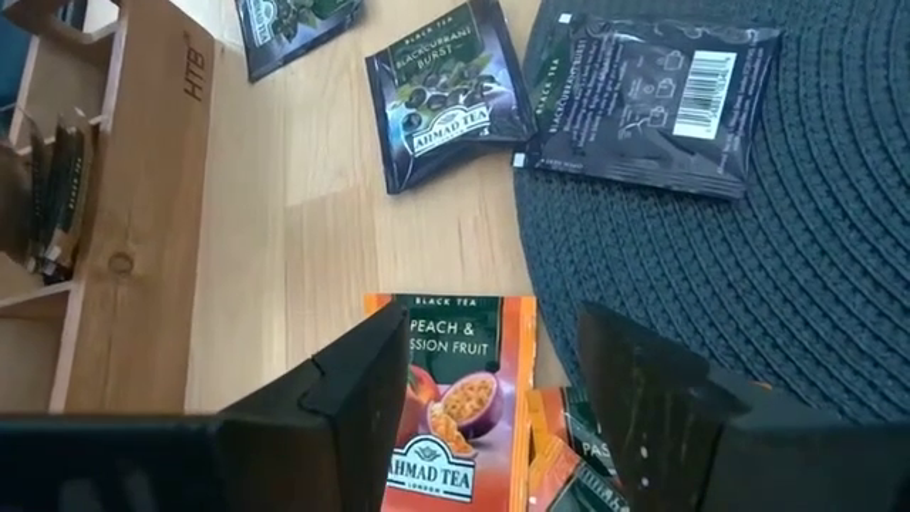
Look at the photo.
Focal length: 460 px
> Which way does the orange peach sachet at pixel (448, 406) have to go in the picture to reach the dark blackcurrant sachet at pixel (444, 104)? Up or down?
Up
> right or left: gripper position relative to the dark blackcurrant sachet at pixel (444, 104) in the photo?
Right
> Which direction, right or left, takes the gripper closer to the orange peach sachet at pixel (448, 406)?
Left
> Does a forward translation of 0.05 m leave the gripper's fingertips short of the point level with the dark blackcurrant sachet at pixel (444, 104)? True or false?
True
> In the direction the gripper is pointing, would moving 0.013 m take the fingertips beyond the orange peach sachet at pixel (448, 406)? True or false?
False
